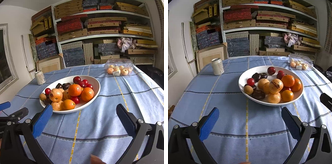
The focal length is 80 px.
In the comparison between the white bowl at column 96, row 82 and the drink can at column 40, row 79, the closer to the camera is the white bowl.
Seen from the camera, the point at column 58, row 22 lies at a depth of 42.4 inches.
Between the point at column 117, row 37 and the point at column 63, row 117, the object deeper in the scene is the point at column 117, row 37.
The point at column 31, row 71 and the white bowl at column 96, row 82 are 60.9 inches apart.
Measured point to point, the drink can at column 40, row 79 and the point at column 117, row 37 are 55.2 inches apart.
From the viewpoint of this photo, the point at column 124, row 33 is 37.4 inches away.
